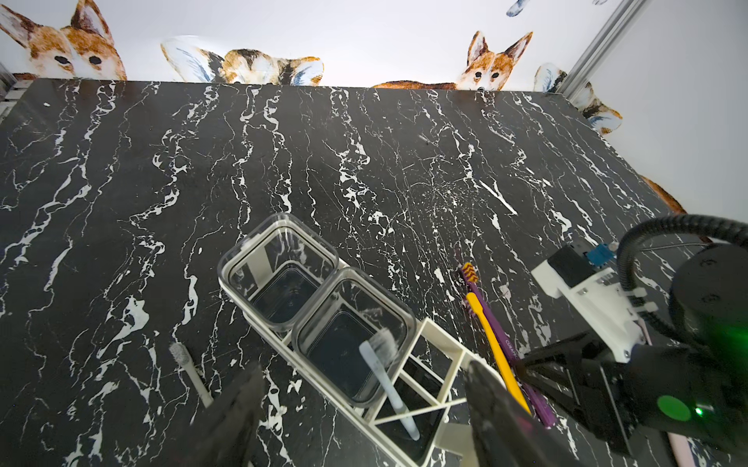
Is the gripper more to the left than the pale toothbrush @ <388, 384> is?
yes
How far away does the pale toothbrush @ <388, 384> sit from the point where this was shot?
0.168 meters
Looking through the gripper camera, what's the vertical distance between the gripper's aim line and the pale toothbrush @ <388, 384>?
0.072 meters down
